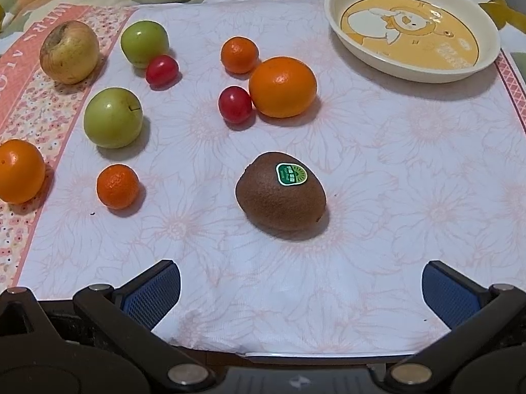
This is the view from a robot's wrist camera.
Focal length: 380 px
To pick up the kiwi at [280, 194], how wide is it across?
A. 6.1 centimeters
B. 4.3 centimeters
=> A.
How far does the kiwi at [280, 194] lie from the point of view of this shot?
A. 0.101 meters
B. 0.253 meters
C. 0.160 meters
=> B.
